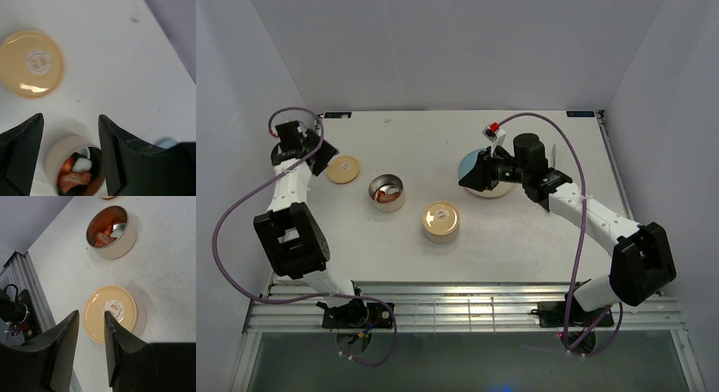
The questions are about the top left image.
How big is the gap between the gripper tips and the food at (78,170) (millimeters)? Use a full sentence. The separation between the fingertips and the food at (78,170) measures 212 millimeters.
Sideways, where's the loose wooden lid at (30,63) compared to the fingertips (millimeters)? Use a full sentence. The off-center distance of the loose wooden lid at (30,63) from the gripper centerline is 72 millimeters left.
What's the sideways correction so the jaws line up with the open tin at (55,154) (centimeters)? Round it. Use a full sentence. Lining my fingers up with the open tin at (55,154) takes a sideways move of 4 centimeters left.
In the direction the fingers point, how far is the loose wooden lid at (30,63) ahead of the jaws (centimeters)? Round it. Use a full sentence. Depth-wise, along the approach, the loose wooden lid at (30,63) lies in front of the fingers by 13 centimeters.
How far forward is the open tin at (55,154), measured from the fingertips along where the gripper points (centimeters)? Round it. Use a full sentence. Along the tool axis, the open tin at (55,154) sits beyond the tool tip by 3 centimeters.
